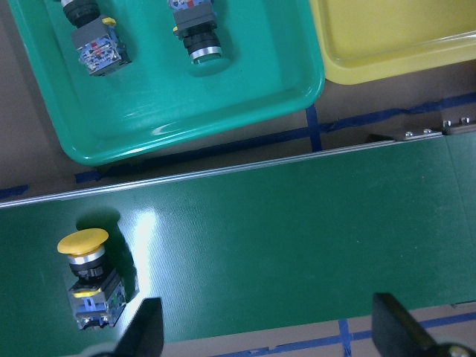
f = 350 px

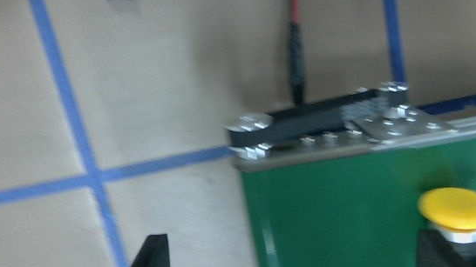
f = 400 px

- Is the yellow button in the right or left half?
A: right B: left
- A
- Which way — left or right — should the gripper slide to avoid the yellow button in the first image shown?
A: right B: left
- A
